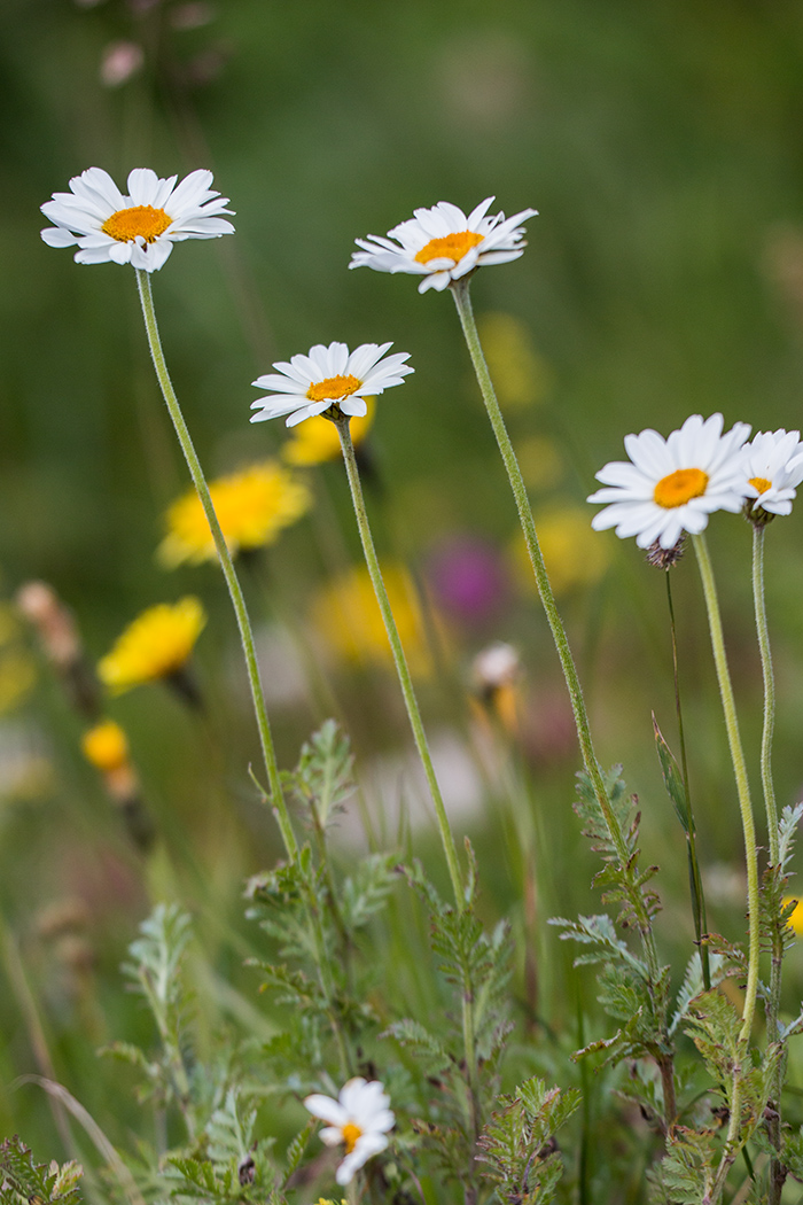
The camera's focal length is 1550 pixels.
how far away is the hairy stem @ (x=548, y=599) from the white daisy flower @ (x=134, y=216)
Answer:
109 mm
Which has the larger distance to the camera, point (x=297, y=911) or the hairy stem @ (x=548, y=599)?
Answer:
point (x=297, y=911)
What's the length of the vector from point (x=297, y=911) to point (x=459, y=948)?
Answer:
42 mm
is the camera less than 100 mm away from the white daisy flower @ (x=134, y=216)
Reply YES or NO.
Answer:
NO
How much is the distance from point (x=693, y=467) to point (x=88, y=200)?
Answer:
128 mm
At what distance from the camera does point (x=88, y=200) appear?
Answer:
303 mm
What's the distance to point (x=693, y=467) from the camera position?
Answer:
277 mm
